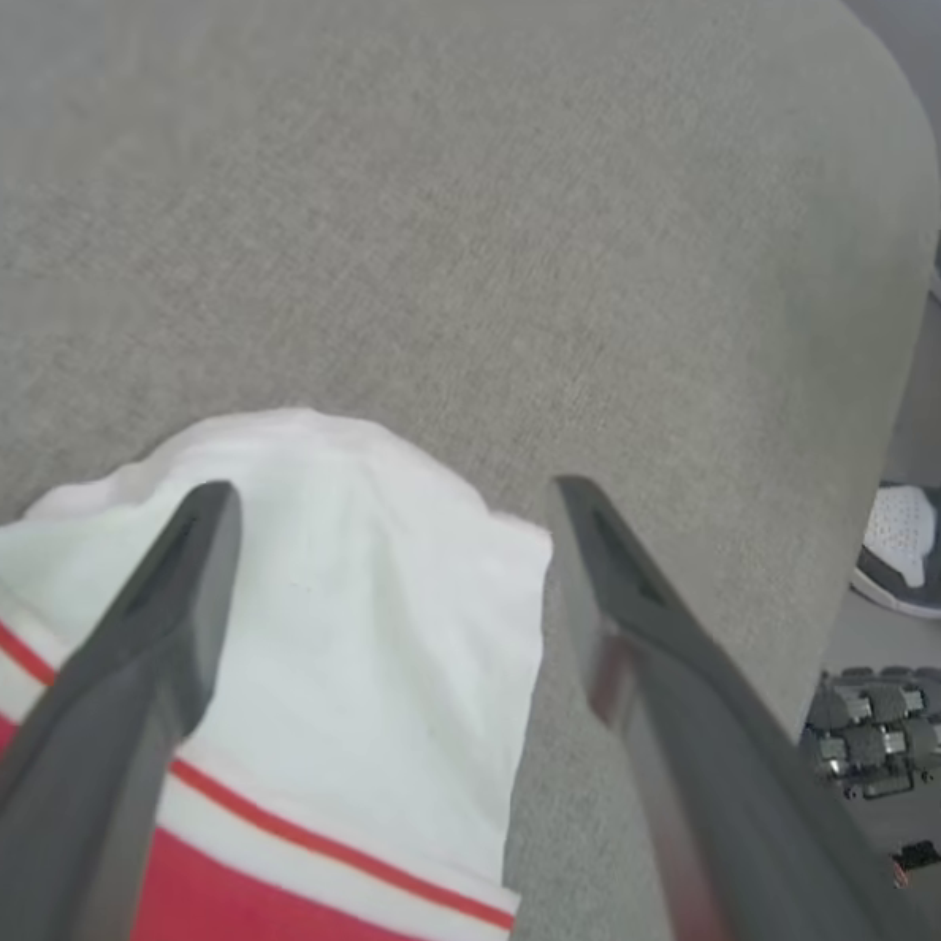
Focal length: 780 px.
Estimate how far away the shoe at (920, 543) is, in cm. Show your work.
Actual size ≈ 11.7 cm
Edges: (919, 617), (922, 489)
Size in pixels = √((922 − 919)² + (617 − 489)²) = 128 px
Distance = focal length × actual size / size in pixels = 780 × 11.7 / 128 = 71.3 cm
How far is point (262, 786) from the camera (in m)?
0.171
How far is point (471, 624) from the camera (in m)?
0.185
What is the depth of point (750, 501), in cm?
25.6
